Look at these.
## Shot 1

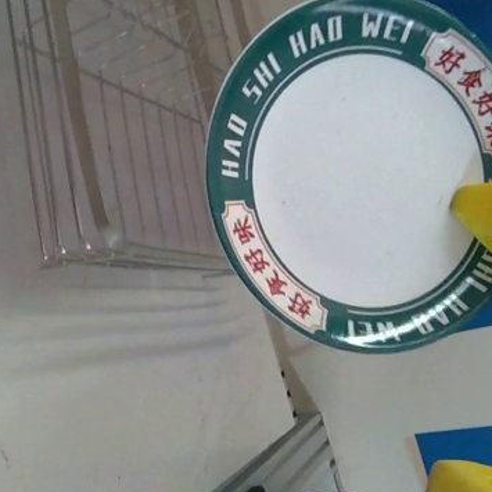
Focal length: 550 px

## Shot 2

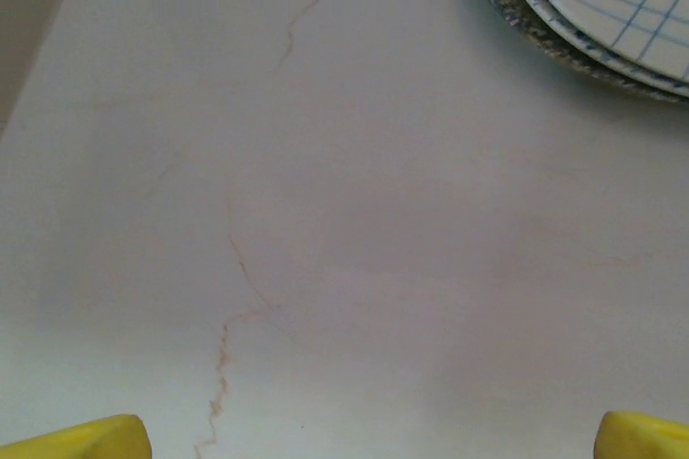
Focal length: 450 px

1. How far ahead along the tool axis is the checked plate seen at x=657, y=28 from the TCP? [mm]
160 mm
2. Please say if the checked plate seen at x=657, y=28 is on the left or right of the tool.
Right
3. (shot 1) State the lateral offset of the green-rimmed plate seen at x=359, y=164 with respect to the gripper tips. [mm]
84 mm to the right
